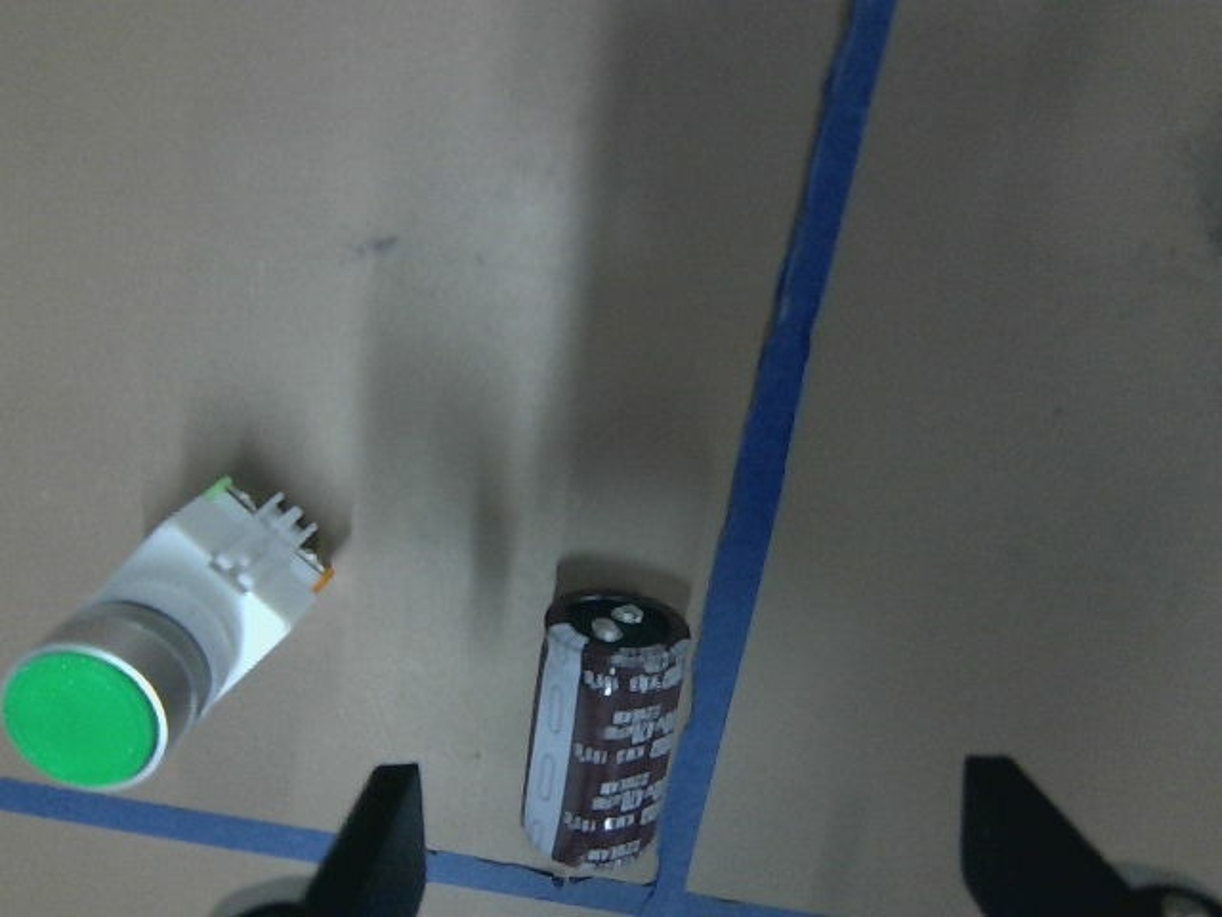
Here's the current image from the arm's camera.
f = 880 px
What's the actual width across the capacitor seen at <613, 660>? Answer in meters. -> 0.029 m
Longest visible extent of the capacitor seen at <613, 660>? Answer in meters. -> 0.057 m
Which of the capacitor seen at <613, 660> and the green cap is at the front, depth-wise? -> The green cap
